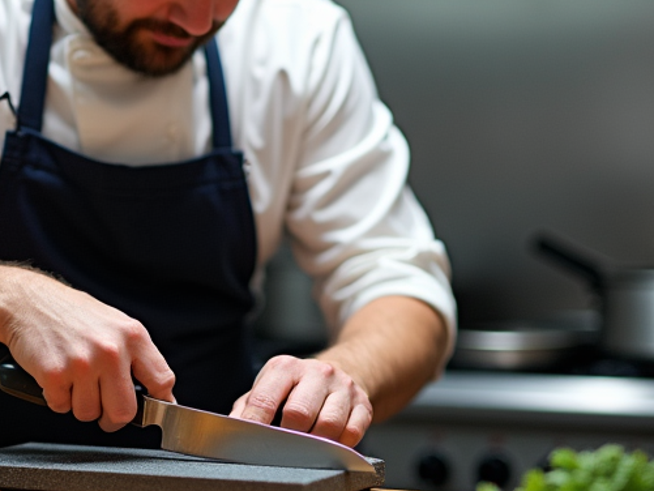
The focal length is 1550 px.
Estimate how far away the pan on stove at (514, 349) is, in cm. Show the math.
Edge pixels: (456, 342), (590, 342)
Physical size ~ 21.8 cm
Size in the image = 590 - 456 = 134 px
Distance = focal length * physical size / size in the image = 1550 * 21.8 / 134 = 252.2 cm
